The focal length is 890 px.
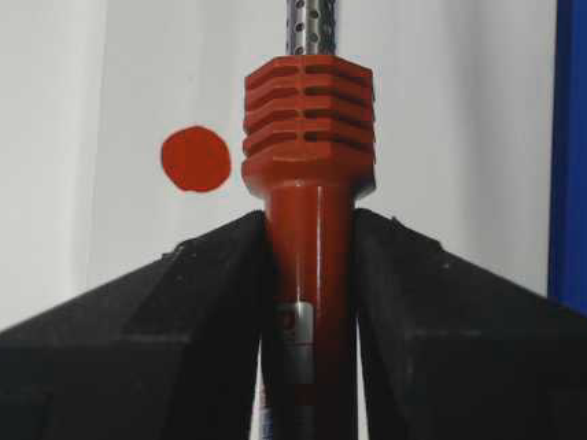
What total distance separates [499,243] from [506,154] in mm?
28

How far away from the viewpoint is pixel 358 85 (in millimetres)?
155

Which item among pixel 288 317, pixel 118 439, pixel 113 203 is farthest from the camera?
pixel 113 203

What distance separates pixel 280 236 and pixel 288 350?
1.9cm

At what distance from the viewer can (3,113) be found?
0.865 feet

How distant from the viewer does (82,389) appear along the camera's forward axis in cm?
7.7

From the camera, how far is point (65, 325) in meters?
0.089

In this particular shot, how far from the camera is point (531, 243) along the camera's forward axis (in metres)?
0.282

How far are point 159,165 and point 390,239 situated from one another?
13.5 centimetres

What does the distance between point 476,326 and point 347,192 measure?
6.9 cm

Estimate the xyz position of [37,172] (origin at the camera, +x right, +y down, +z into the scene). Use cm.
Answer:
(-7.5, -1.4, 26.4)

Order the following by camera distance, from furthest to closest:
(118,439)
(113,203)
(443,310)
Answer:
(113,203) → (443,310) → (118,439)

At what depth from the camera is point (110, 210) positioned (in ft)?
0.834

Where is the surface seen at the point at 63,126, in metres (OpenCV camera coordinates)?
(-0.068, -0.028, 0.265)

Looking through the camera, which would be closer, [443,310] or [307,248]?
[443,310]

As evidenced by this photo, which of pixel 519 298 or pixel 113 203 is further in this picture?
pixel 113 203

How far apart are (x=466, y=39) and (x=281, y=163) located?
152mm

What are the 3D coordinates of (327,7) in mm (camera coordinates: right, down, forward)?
(6, -38, 159)

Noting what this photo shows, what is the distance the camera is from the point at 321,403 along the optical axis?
0.142 meters

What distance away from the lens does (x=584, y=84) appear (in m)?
0.290

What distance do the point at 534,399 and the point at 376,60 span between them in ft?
0.691

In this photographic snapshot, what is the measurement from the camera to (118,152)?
25.4cm
